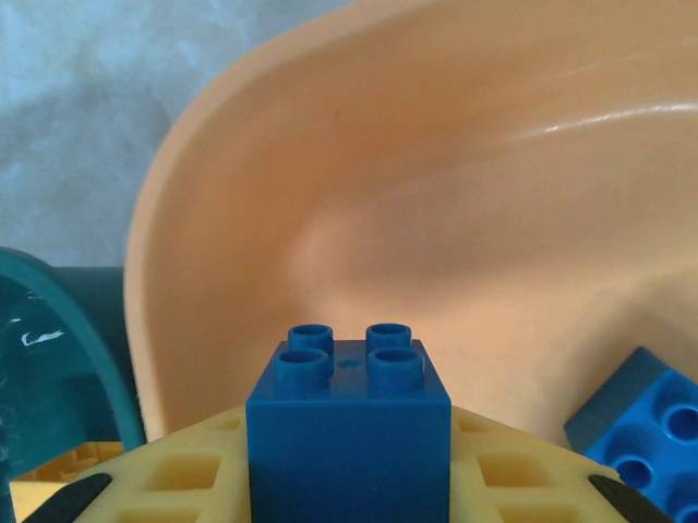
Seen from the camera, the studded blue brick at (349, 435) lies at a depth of 5.9 cm.
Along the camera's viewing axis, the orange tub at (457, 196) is 12.4 cm out.
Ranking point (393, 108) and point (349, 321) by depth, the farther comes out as point (349, 321).
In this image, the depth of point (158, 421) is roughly 9.1 cm.
